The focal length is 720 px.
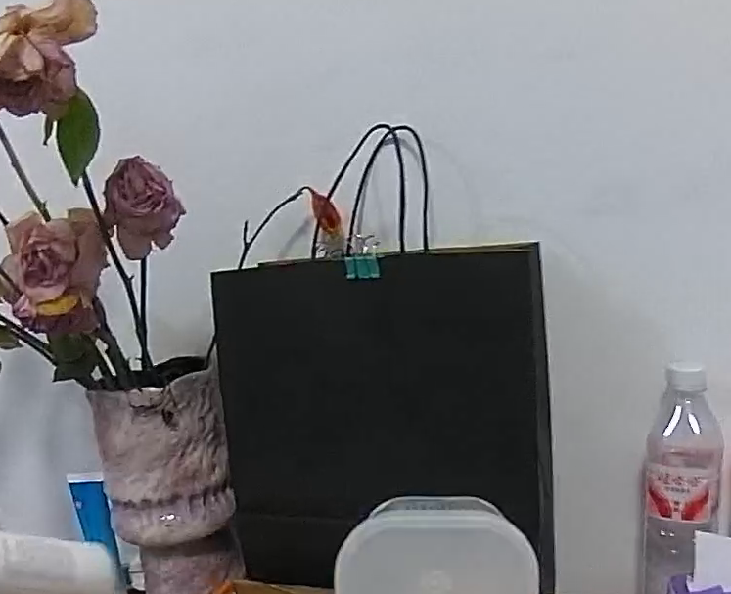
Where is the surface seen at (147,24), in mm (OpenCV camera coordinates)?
(-224, -288, 694)

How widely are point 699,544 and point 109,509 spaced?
550mm

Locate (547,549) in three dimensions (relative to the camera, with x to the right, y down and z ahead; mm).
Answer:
(140, 191, 522)

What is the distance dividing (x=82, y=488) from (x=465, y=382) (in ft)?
1.35

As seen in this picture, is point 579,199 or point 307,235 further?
point 307,235

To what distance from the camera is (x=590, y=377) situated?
0.60 m

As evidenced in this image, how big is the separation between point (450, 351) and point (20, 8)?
0.38m

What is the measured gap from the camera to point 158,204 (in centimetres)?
51.9

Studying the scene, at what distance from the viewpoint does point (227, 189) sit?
2.247 feet

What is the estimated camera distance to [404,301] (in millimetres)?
519

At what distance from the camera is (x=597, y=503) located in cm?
60.5

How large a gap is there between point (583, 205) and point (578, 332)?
10.8cm

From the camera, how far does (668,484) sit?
20.77 inches

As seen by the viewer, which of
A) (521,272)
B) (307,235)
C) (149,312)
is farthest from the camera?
(149,312)

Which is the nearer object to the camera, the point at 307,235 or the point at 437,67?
the point at 437,67

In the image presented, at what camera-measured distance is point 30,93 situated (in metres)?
0.41

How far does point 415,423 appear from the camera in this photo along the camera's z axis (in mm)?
523

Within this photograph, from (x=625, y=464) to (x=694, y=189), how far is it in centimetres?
24.5

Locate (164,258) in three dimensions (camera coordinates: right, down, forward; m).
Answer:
(-0.201, -0.044, 0.718)

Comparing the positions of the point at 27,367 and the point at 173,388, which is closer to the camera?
the point at 173,388

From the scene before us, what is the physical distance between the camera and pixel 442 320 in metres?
0.51

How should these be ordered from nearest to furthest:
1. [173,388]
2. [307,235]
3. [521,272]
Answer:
1. [521,272]
2. [173,388]
3. [307,235]

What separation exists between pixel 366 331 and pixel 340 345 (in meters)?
0.02
